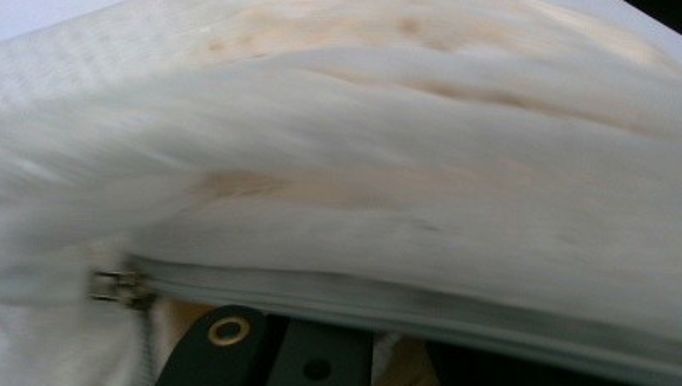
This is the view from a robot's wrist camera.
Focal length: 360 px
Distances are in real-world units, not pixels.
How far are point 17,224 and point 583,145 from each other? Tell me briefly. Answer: Around 10.4 in.
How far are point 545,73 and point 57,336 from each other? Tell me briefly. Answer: Around 10.5 in.
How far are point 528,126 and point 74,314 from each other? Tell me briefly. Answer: Around 8.7 in.
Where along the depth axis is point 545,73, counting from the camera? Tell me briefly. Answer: 8.8 in or so.
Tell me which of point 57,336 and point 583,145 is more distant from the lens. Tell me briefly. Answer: Point 583,145, it's more distant.
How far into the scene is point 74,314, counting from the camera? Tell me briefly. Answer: Around 4.3 in.
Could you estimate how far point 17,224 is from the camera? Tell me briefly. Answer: I'd estimate 5.5 in.
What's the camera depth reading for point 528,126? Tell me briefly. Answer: Somewhere near 8.0 in.
